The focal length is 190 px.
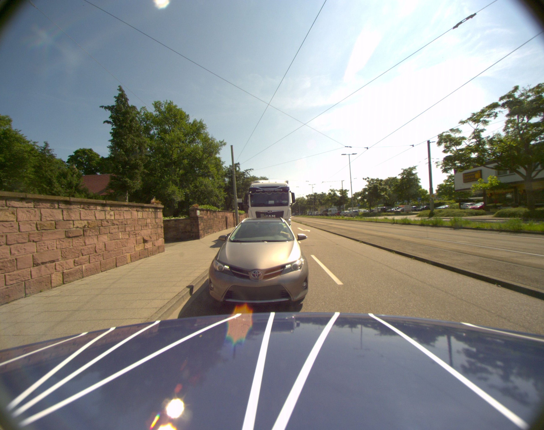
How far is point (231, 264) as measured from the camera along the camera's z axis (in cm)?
321

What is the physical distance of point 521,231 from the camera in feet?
28.6

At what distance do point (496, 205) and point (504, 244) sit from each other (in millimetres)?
28742

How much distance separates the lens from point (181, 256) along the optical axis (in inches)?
306

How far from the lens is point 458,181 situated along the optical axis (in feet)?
96.3

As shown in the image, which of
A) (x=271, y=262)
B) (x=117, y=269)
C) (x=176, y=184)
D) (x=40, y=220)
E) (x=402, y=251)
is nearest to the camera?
(x=271, y=262)

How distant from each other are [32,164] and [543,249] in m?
45.9

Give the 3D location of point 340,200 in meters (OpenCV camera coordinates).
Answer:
(21.99, -5.44, 62.24)

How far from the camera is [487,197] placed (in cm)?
2741

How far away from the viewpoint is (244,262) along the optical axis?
3218 mm

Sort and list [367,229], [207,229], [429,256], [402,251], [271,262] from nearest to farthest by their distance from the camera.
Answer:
[271,262] < [429,256] < [402,251] < [207,229] < [367,229]

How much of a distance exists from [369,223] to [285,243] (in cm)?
1972

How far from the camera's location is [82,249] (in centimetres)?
466

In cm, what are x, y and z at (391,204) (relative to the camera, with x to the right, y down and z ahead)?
(4797, -511, 7747)

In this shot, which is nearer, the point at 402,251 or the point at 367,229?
the point at 402,251

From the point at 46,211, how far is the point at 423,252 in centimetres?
1072

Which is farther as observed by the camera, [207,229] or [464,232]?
[207,229]

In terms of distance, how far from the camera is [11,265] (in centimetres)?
340

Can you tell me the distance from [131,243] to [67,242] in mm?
1979

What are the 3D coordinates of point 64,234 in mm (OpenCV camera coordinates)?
(-4699, 378, 4296)

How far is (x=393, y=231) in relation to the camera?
13407 millimetres

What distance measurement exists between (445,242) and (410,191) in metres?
38.0
